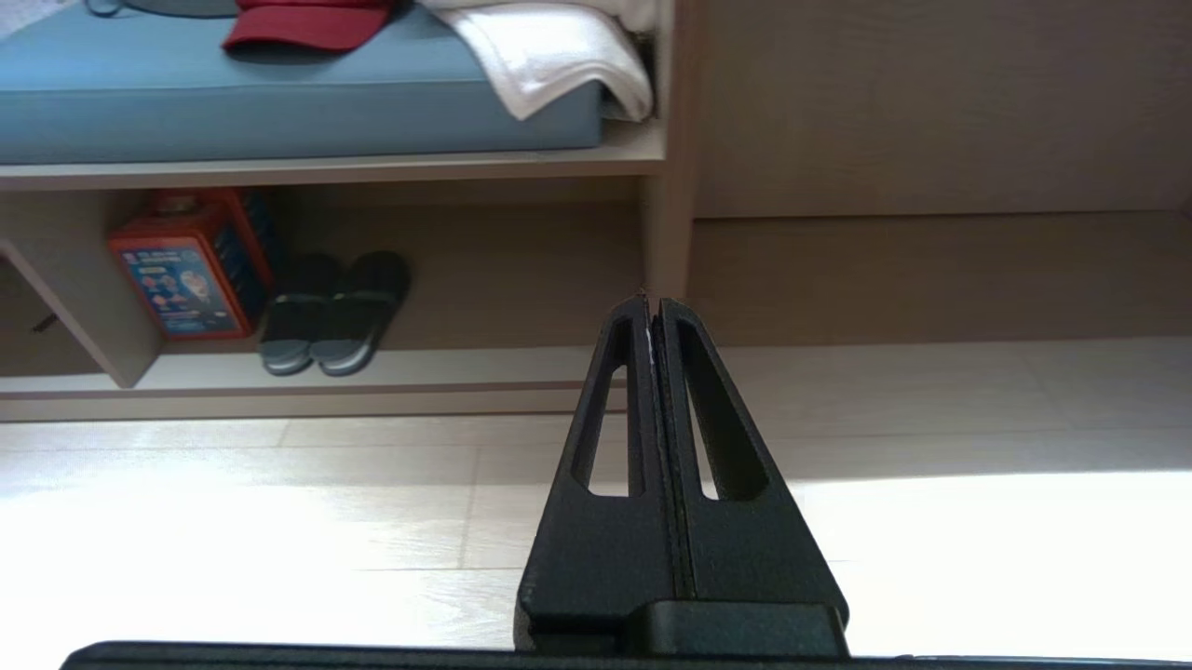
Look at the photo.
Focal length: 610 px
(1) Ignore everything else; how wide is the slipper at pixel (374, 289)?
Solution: 10 cm.
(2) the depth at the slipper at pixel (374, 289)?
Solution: 101 cm.
